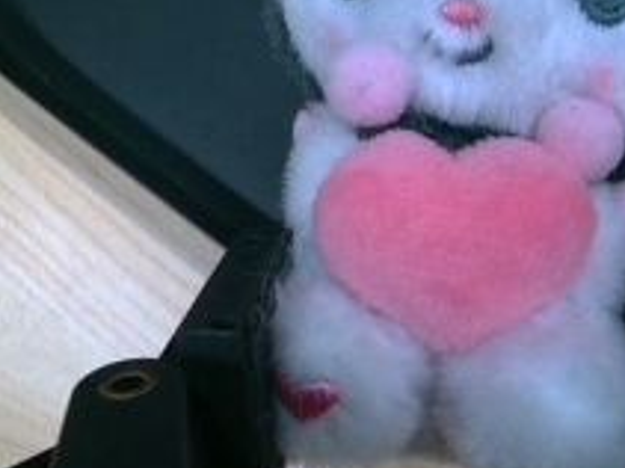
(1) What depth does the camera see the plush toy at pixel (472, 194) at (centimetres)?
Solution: ~6.6 centimetres
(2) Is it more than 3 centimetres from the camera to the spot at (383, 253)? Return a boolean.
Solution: true
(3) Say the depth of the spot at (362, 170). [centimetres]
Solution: ~7.1 centimetres
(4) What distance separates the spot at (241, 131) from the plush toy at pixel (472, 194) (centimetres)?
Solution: ~12.5 centimetres
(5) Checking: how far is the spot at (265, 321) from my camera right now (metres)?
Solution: ~0.080 metres
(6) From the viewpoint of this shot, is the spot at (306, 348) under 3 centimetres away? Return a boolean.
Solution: false
